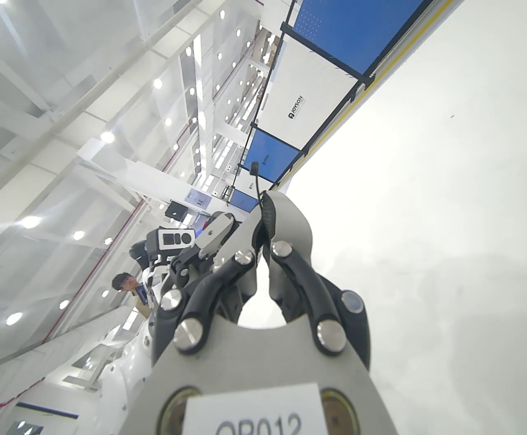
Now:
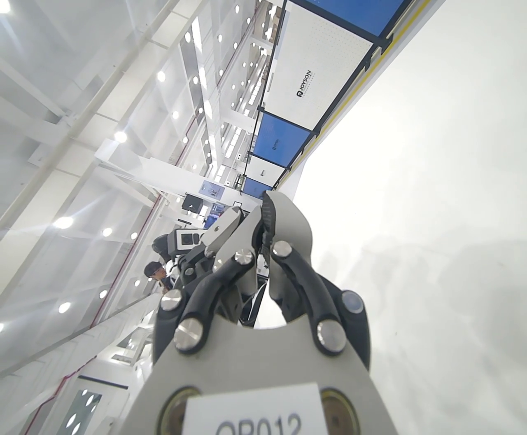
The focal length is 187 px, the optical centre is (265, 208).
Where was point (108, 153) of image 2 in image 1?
[92, 153]
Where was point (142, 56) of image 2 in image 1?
[140, 62]
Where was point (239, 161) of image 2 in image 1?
[228, 173]
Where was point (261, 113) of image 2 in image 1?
[253, 129]
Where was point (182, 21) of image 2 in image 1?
[184, 36]
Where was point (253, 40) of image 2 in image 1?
[251, 62]
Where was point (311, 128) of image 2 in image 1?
[300, 148]
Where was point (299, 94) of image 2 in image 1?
[290, 115]
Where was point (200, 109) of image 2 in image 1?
[194, 119]
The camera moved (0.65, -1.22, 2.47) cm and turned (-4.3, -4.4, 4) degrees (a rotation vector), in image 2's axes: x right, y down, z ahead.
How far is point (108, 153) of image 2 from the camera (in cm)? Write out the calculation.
Match in image 1: (92, 153)
Lens distortion: too large to triangulate
Estimated depth ≈ 445.0 cm
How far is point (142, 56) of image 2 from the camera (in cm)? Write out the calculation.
Match in image 1: (140, 62)
Lens distortion: small
Without the rotation = (140, 62) rotated by (4.3, 4.4, -4) degrees = (143, 55)
Disparity in x = 143 - 142 = 1 px, too small to triangulate
Estimated depth ≈ 487.0 cm
